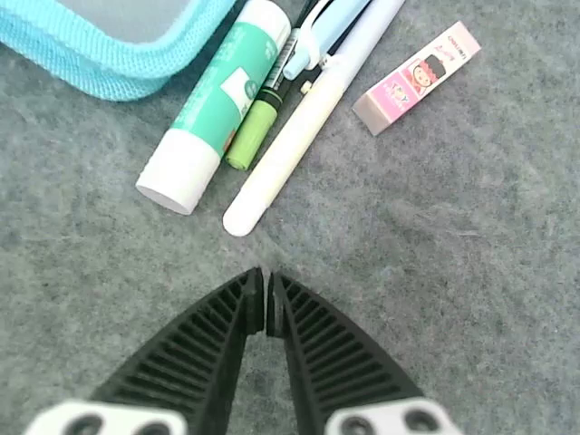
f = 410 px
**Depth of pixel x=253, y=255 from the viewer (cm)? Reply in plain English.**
Measured from the camera, pixel x=253, y=255 is 15.0 centimeters away.

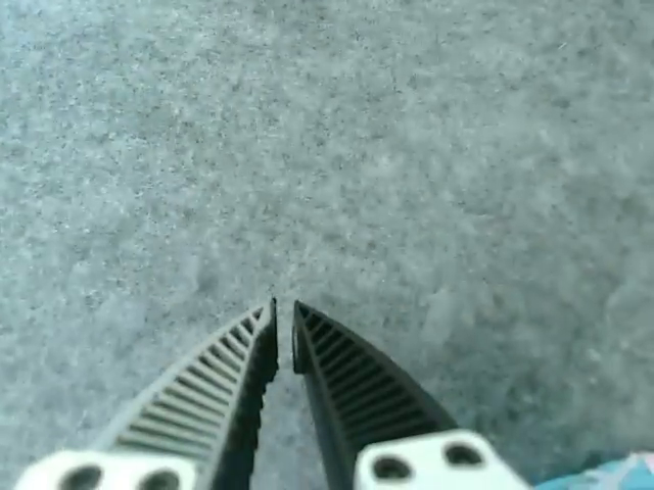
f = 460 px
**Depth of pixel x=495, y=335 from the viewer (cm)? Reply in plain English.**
Measured from the camera, pixel x=495, y=335 is 15.7 centimeters away.

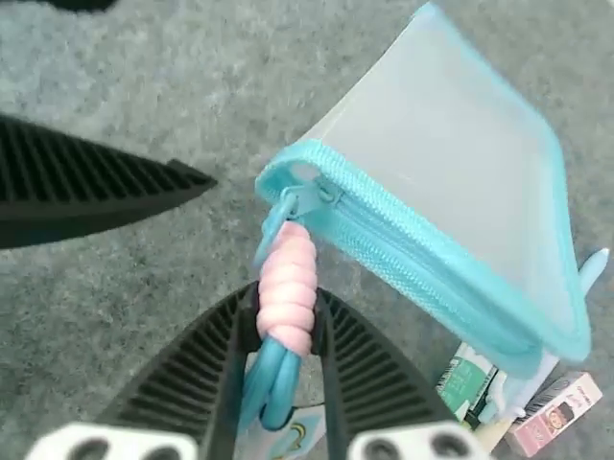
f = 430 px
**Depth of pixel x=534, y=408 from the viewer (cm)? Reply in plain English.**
Measured from the camera, pixel x=534, y=408 is 23.9 centimeters away.

